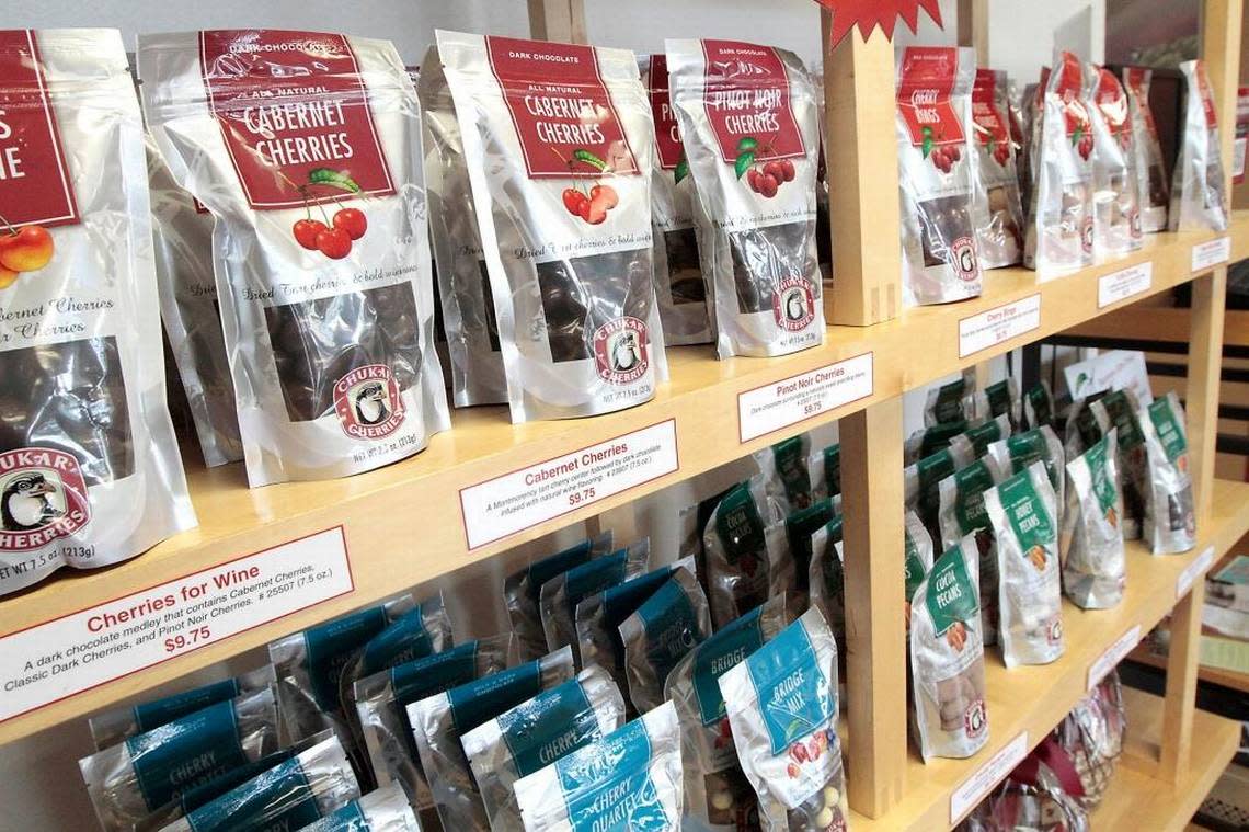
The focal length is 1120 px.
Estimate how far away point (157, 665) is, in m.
0.480
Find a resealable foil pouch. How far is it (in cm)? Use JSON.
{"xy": [310, 239], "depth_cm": 54.9}
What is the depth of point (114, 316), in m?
0.493
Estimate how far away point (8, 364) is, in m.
0.465
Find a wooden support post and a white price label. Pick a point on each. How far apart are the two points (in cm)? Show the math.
Wooden support post: at (874, 606), depth ≈ 80.7 cm
White price label: at (568, 483), depth ≈ 59.7 cm
Offset across the image ≈ 23.4 cm
Depth offset = 80.7 − 59.7 = 21.0 cm
Straight-line distance = √(offset across the image² + depth offset²) = √(23.4² + 21.0²) = 31.4 cm
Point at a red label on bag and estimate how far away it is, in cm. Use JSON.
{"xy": [293, 116], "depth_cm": 55.3}
